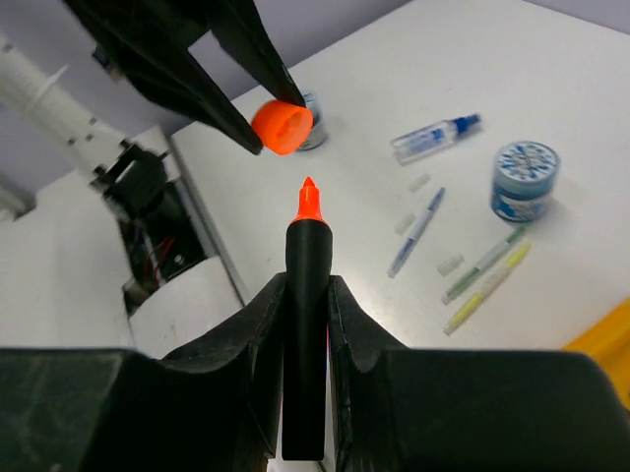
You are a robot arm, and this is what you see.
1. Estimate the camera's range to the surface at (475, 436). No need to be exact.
1 in
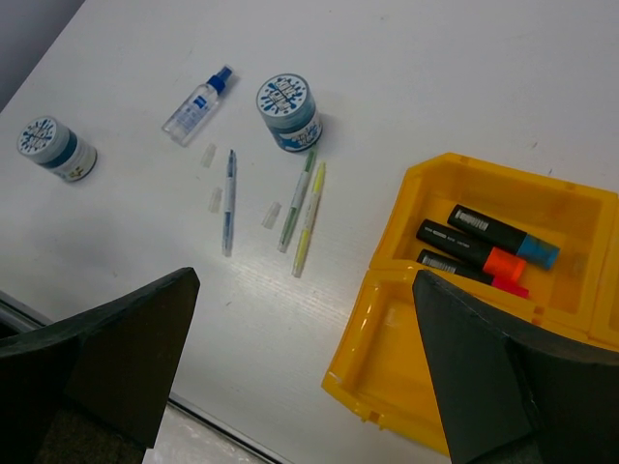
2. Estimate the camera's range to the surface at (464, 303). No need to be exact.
4 in
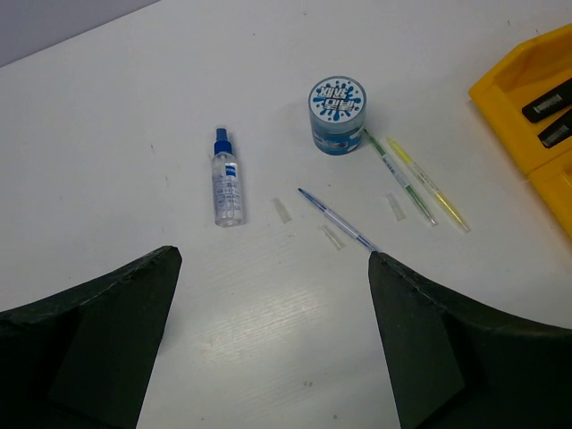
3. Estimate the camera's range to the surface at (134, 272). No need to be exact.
4 in
